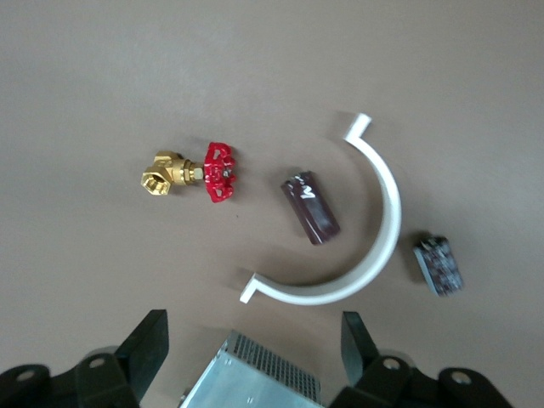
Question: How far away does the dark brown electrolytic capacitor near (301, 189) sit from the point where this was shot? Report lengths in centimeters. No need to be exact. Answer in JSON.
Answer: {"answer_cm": 28}

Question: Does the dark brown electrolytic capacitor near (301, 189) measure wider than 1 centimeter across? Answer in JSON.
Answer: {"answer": true}

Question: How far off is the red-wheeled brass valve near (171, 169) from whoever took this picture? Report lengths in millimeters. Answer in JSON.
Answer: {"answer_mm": 277}

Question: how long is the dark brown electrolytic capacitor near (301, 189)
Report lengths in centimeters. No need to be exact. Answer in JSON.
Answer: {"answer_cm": 6}

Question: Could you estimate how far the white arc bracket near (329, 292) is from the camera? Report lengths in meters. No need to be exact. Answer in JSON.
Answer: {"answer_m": 0.30}

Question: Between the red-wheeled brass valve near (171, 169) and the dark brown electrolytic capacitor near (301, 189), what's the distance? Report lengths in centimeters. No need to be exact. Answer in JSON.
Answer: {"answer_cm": 11}

